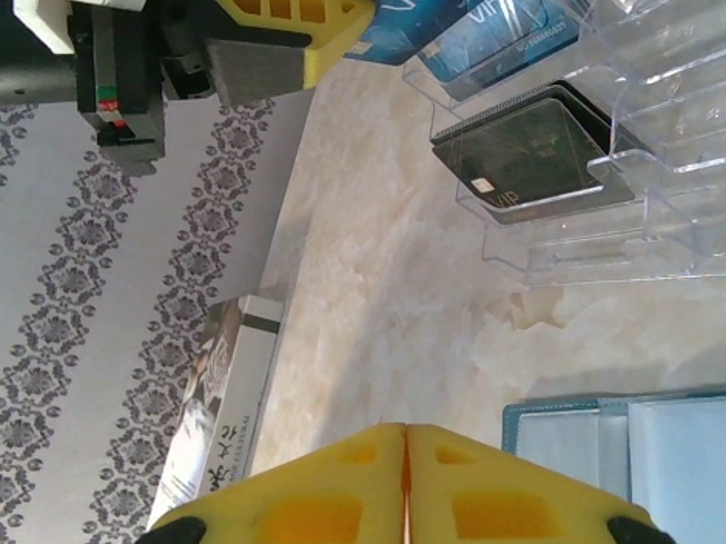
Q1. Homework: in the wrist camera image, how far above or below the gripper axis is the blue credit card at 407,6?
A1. Up: 0.047 m.

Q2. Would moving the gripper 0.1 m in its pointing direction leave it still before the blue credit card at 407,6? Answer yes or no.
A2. Yes.

